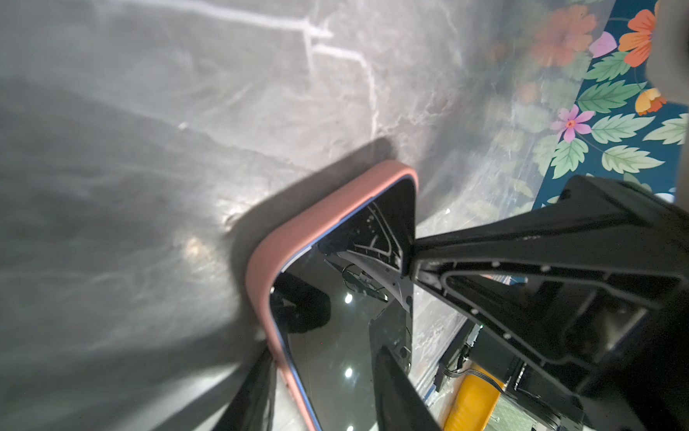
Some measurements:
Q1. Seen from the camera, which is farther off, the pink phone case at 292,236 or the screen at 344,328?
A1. screen

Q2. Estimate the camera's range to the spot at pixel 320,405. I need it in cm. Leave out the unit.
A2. 9.8

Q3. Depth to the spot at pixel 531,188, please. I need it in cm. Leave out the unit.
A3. 45.0

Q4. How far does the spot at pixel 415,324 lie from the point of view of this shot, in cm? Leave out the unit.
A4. 22.4

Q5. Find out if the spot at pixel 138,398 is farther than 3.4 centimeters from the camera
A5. Yes

